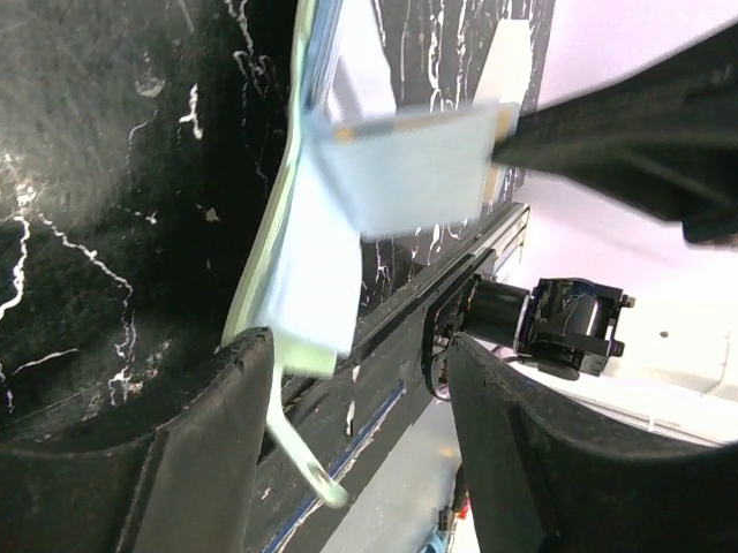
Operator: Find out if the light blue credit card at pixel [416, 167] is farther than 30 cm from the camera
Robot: no
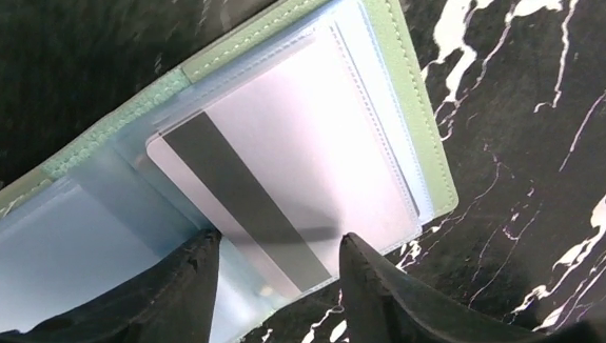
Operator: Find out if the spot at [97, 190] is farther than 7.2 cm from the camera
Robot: yes
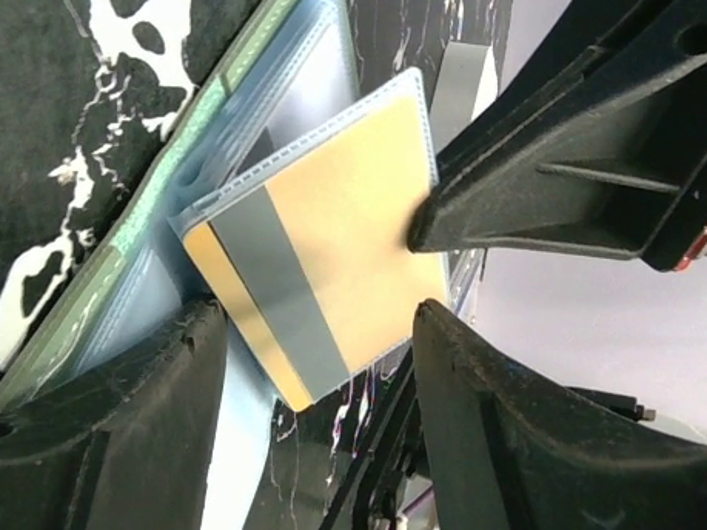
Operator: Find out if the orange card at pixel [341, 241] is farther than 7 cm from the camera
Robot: yes
